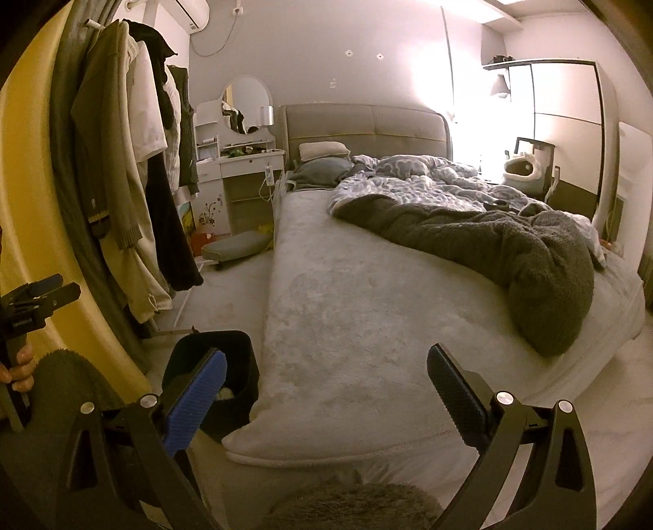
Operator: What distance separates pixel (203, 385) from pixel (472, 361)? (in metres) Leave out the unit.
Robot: 0.338
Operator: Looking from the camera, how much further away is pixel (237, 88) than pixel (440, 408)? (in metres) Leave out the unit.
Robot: 1.328
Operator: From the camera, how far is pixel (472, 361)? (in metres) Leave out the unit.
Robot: 0.294
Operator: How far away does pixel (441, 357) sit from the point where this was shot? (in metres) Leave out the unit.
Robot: 0.095
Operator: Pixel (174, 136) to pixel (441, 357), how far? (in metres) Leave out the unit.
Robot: 1.267
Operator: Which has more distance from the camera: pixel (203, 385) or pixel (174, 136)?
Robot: pixel (174, 136)
